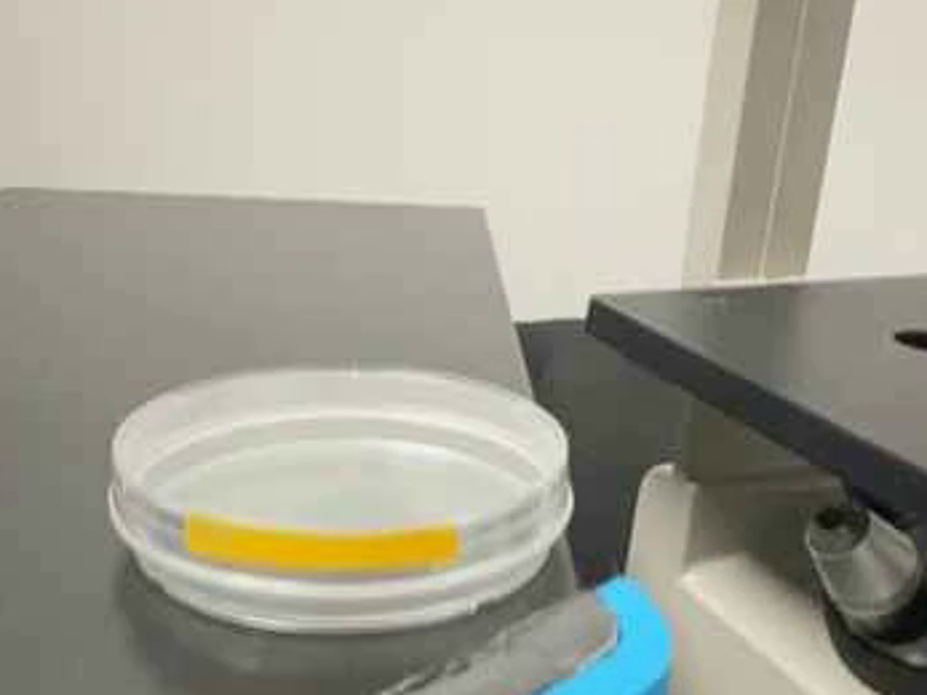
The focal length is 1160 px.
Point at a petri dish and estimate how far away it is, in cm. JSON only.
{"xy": [295, 498], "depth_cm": 25.7}
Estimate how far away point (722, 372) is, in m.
0.294
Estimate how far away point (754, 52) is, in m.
0.381
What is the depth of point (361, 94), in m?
1.006
